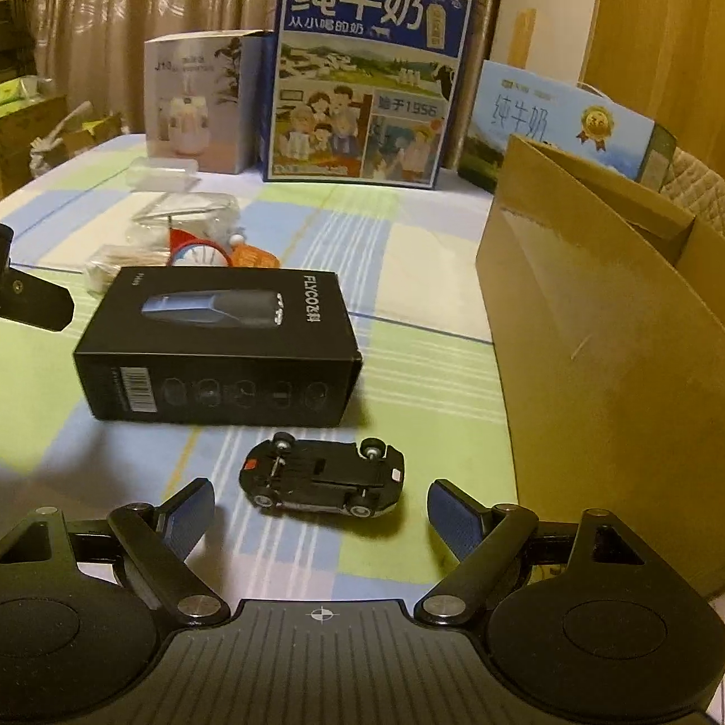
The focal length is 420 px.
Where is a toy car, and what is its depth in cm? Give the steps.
Pixel: (326, 476)
Edge pixels: (241, 469), (402, 480)
Apparent size = sqrt((402 - 241)^2 + (480 - 469)^2) = 161 px
Physical size ≈ 6.2 cm
Distance from the camera = focal length * physical size / apparent size = 420 * 6.2 / 161 = 16.2 cm
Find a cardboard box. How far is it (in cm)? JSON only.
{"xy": [630, 320], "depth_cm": 10.7}
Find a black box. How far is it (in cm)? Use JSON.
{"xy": [209, 345], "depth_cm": 17.0}
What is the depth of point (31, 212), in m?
0.362
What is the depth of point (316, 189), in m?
0.432
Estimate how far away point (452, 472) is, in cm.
18.9
